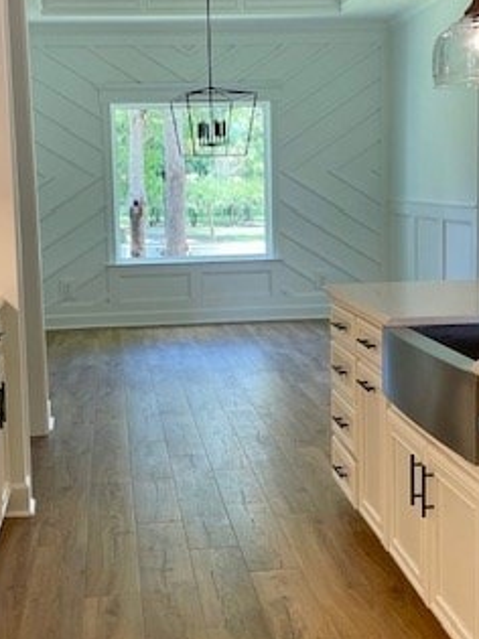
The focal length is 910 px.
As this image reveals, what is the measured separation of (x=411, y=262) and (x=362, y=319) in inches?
212

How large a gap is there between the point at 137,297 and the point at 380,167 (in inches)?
107

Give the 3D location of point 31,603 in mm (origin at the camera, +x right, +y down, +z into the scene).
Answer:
(-707, 963, 3107)

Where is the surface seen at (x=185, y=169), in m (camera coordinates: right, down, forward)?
(-0.53, -1.48, 8.93)

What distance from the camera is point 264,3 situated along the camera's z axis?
26.3ft

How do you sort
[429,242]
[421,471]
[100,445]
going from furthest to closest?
[429,242]
[100,445]
[421,471]

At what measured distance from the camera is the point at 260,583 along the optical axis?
3257 millimetres

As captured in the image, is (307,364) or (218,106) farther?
(218,106)

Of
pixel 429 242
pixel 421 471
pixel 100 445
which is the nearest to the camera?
pixel 421 471

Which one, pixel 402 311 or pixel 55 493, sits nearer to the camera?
pixel 402 311

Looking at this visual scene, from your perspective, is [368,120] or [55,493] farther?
[368,120]

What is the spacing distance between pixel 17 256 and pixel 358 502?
1659 millimetres

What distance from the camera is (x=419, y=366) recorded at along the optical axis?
2.74 meters

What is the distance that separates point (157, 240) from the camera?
897 cm

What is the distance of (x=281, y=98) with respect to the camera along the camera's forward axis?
8.78 meters

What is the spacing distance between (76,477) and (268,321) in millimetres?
4728

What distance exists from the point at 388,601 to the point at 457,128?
5.08 m

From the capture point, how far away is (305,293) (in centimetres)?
912

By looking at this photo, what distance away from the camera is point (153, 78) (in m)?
8.53

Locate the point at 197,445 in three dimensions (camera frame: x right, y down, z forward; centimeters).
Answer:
(-23, 67, 491)

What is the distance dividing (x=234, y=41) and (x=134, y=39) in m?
0.95

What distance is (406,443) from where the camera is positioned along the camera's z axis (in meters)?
2.93

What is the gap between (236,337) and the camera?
8.14 m
